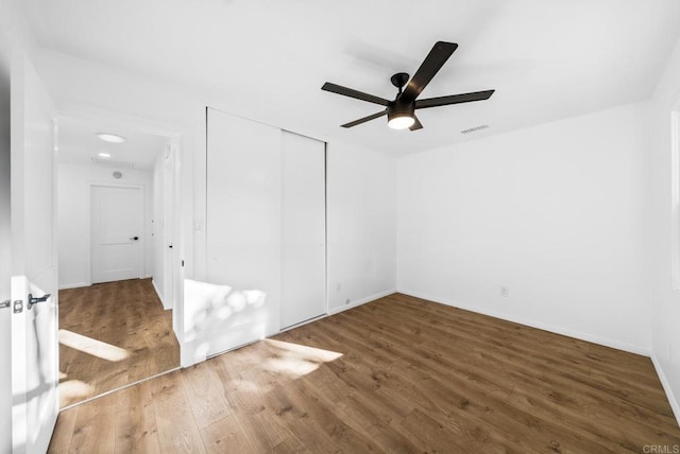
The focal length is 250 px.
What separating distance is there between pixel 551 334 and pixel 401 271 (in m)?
2.24

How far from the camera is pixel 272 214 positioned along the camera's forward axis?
2965 millimetres

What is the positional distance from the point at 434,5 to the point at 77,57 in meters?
2.49

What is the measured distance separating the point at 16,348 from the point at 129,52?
192 cm

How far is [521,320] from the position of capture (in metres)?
3.30

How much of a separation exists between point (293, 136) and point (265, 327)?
2360 millimetres

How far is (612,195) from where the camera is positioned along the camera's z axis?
2707 millimetres

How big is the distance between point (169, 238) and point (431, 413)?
378 cm

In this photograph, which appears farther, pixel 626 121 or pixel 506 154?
pixel 506 154

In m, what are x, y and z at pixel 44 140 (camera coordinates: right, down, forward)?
(-1.76, -0.51, 1.50)

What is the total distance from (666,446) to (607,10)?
2.59 metres

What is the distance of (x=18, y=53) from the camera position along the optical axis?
1.14 m

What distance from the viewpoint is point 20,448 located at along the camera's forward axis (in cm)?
110

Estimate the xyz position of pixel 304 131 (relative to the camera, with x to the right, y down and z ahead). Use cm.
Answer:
(-46, -125, 329)

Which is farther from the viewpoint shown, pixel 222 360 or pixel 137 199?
pixel 137 199

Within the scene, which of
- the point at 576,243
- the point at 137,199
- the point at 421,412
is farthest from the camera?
the point at 137,199

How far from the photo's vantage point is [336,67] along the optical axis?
1.98m

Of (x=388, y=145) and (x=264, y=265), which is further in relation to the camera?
(x=388, y=145)

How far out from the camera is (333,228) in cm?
373

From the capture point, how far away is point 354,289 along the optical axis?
13.2ft

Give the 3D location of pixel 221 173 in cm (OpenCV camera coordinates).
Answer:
(-119, -54, 255)

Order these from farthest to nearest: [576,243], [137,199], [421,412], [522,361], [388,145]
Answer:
[137,199] → [388,145] → [576,243] → [522,361] → [421,412]

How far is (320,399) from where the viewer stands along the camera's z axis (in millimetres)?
1927
